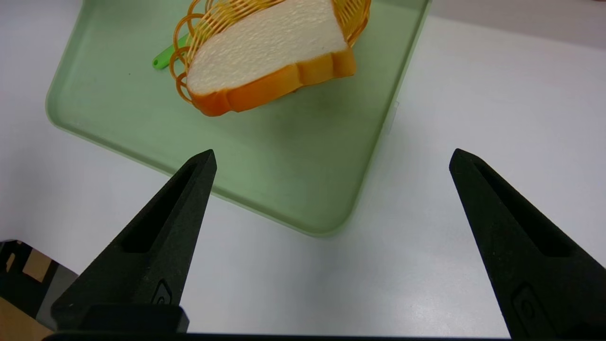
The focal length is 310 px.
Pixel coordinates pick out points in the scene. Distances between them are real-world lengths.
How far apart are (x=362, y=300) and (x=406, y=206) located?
0.09 metres

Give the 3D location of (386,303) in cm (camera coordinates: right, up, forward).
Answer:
(6.8, -11.1, 25.8)

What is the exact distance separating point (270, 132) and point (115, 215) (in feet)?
0.64

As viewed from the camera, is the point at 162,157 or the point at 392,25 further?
the point at 162,157

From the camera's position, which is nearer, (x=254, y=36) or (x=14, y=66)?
(x=254, y=36)

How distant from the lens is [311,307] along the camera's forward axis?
0.891 feet

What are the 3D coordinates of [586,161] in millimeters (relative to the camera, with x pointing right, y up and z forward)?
(218, 8, 236)

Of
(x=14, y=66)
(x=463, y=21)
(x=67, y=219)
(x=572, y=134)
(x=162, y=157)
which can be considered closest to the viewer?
(x=572, y=134)

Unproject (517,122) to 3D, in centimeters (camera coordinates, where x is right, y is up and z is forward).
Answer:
(17.4, 4.1, 25.1)

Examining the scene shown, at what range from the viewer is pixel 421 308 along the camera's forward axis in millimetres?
251

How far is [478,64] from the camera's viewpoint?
26.3 cm

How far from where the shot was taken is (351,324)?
26.2cm

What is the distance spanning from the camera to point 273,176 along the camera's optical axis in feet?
0.96

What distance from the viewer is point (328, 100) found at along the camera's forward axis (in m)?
0.29

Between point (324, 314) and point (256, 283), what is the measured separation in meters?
0.07

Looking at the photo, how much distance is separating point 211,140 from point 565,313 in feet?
0.98

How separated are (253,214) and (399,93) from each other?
0.576 ft

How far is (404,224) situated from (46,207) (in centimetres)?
40.0

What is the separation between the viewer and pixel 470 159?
103 mm

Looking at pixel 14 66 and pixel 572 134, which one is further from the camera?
pixel 14 66

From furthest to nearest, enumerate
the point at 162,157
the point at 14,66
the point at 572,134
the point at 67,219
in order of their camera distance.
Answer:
the point at 14,66 → the point at 67,219 → the point at 162,157 → the point at 572,134

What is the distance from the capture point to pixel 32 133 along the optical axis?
0.38 metres

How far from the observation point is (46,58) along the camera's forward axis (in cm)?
38.5
